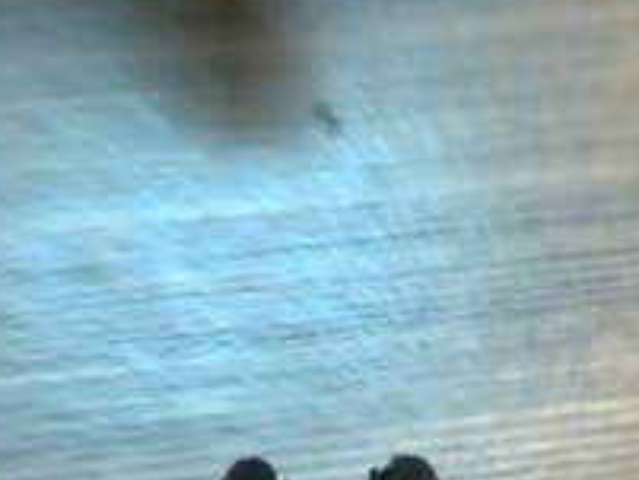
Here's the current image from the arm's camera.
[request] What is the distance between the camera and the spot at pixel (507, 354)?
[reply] 6 in.
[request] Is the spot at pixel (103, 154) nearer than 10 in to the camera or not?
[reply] Yes.
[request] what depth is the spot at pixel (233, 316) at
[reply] 5 in.
